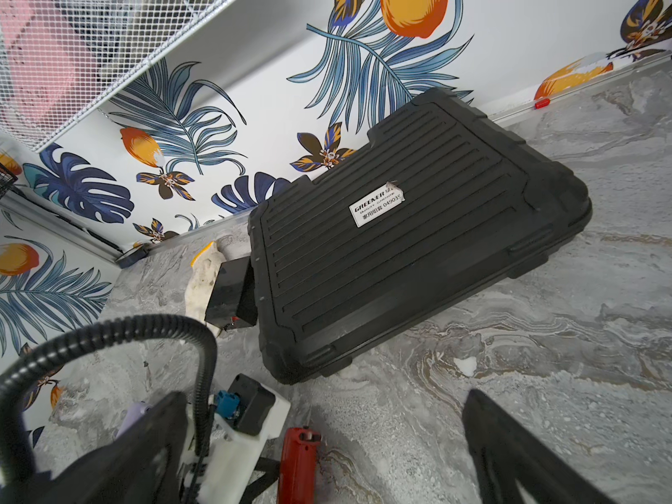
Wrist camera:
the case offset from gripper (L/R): 7.5 centimeters right
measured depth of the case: 32.3 centimeters
